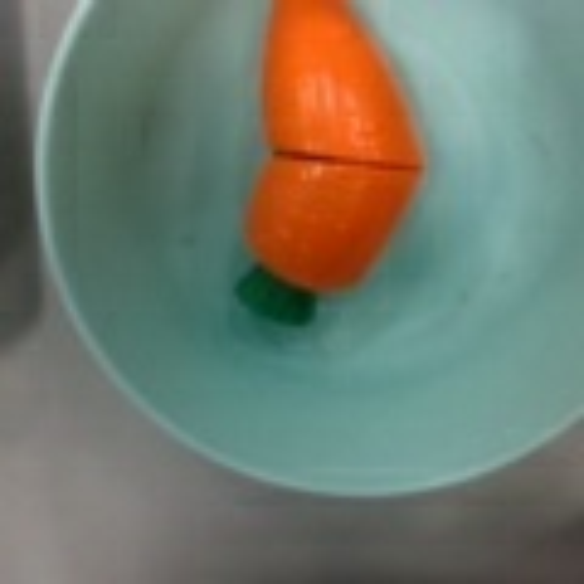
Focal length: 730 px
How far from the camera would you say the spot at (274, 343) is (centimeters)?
Around 20 cm.
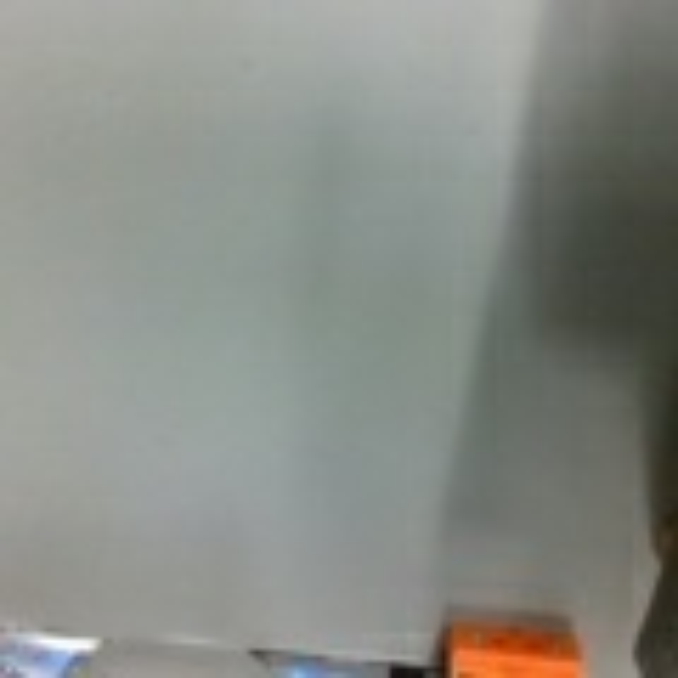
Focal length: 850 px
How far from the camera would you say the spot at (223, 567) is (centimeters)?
Around 37 cm.
